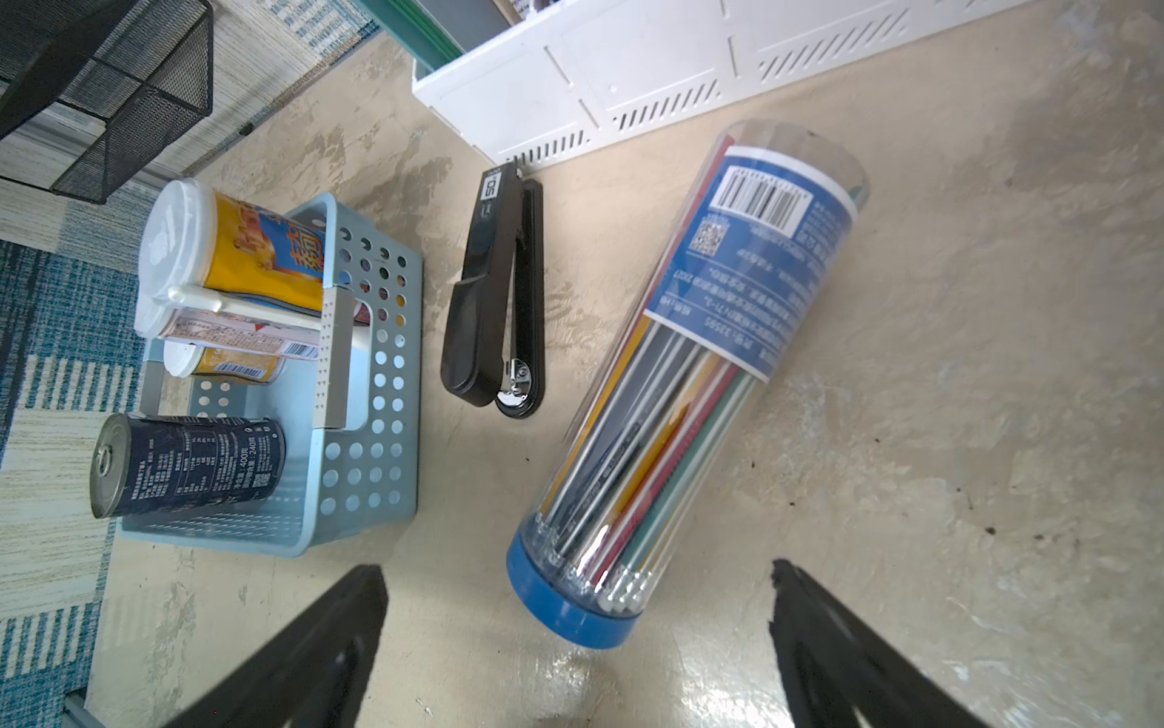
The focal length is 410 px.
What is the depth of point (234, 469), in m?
0.358
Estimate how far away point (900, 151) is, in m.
0.189
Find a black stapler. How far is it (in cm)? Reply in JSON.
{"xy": [482, 377], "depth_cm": 22.0}
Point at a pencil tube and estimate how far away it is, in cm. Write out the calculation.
Location: (778, 195)
Endpoints: (552, 630), (810, 132)
Size in pixels = √((810 - 552)² + (630 - 132)²) = 561 px
Physical size ≈ 20.4 cm
Depth = focal length · physical size / size in pixels = 410 · 20.4 / 561 = 14.9 cm
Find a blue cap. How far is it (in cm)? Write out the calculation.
Location: (592, 630)
Endpoints: (506, 561), (622, 642)
Size in pixels = √((622 - 506)² + (642 - 561)²) = 141 px
Physical size ≈ 5.9 cm
Depth = focal length · physical size / size in pixels = 410 · 5.9 / 141 = 17.2 cm
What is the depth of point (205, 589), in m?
0.434
